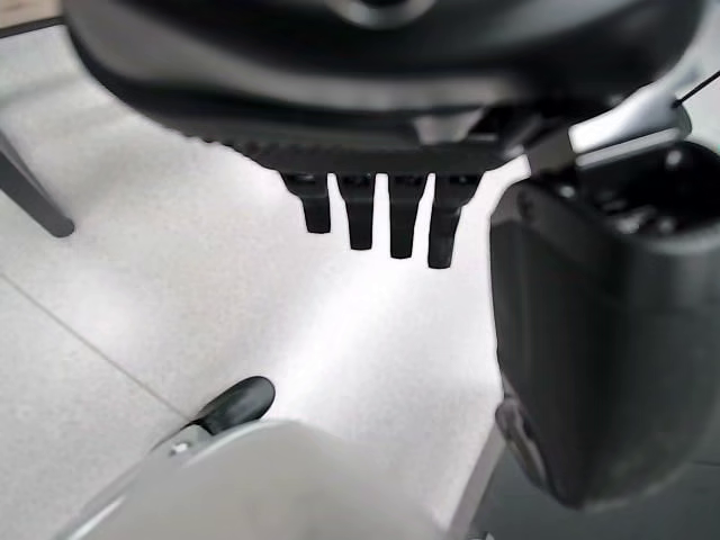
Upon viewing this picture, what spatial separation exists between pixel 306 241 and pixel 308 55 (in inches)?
22.02

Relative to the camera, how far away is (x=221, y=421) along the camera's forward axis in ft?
1.54

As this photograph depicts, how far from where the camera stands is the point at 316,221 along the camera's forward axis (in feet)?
0.46

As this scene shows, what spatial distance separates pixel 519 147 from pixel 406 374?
1.829ft

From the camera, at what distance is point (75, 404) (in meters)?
0.43

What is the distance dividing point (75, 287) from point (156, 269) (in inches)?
3.85

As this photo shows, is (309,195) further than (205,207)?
No

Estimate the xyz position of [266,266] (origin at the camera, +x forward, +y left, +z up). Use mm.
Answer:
(559, 183, 27)

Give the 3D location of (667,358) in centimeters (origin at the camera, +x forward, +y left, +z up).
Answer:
(5.2, -4.4, -1.1)

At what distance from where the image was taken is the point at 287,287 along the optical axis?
0.56 meters

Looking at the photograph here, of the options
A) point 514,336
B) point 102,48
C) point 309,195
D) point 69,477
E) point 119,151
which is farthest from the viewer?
point 119,151

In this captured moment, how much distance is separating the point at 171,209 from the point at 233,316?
0.19 meters

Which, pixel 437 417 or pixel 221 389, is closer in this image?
pixel 221 389

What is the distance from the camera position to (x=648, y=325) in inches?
1.98

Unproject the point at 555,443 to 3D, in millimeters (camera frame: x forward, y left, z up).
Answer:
(72, -37, -34)

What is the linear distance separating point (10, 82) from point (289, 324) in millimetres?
552

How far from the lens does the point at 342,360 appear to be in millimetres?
561

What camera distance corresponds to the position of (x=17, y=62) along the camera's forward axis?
0.51 metres

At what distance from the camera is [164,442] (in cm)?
45.0

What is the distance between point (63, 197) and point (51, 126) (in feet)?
0.39

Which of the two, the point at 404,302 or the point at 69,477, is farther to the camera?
the point at 404,302

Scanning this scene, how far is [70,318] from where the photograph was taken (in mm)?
455

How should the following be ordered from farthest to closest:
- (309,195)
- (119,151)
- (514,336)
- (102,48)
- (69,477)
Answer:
(119,151) > (69,477) > (309,195) > (514,336) > (102,48)
